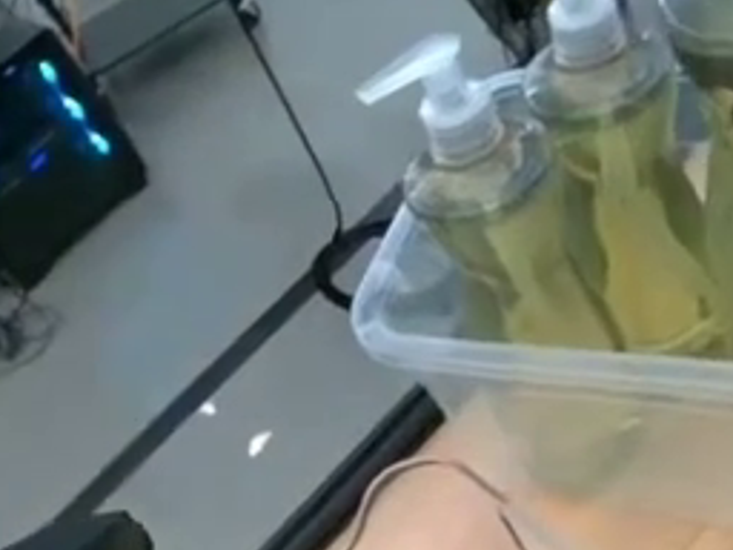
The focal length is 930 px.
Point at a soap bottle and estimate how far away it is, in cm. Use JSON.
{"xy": [599, 90], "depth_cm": 36.2}
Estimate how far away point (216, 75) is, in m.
2.812
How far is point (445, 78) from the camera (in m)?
0.331
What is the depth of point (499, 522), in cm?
49.0
